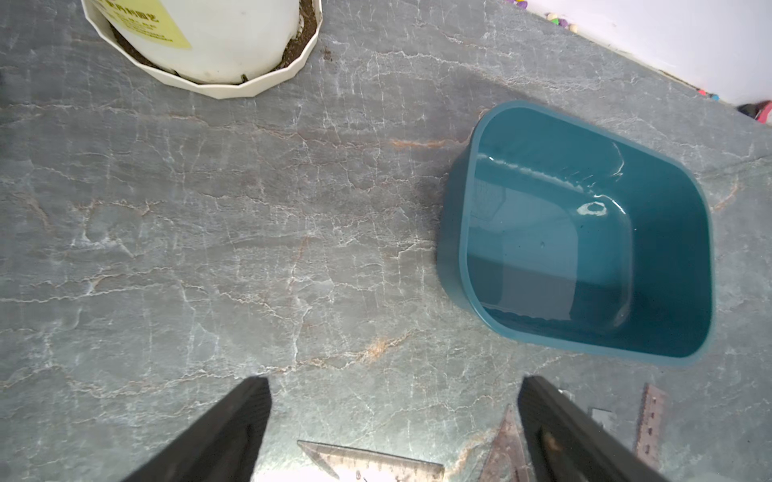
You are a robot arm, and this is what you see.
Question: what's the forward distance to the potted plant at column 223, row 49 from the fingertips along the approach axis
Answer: Around 14.9 centimeters.

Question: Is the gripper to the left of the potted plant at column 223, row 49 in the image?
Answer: Nope.

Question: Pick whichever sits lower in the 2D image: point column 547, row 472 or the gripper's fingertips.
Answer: Point column 547, row 472.

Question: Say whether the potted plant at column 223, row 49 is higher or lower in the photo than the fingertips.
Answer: Higher.

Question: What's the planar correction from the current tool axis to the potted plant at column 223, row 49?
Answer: Left: 10.9 centimeters and up: 11.1 centimeters.

